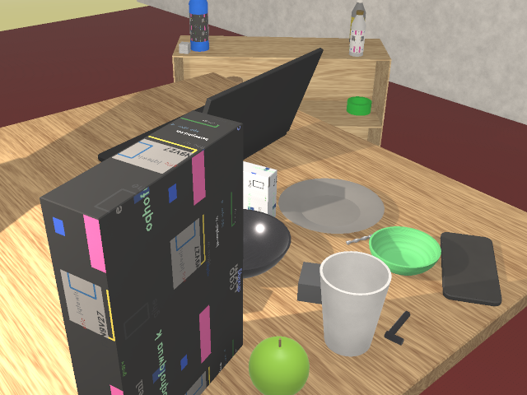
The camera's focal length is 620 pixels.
Prompt: How much distance separates the camera from the plate @ 331,206 (centimetres)?
Response: 98.6 cm from the camera.

Prompt: How far does the phone @ 469,269 lie from the point of view of this shot (centimetres)?
Response: I'd estimate 84.3 cm.

Prompt: How far is pixel 52,95 from me, looking through this camera (centimetres)?
Response: Around 366.9 cm.

Prompt: What is the Euclidean distance between the bowl @ 405,249 and the cup @ 348,309 (centimetres)?
Response: That's roughly 25.1 cm.

Prompt: For this image, determine the depth of the cup @ 348,309. Measure in centimetres.
Response: Close to 66.4 cm.

Prompt: Please tell me the depth of the bowl @ 405,249 as seen from the camera. Measure in centimetres.
Response: Roughly 88.4 cm from the viewpoint.

Prompt: How much farther off is pixel 62,379 than pixel 128,245 (centimetres)?
Response: Approximately 20.2 cm.

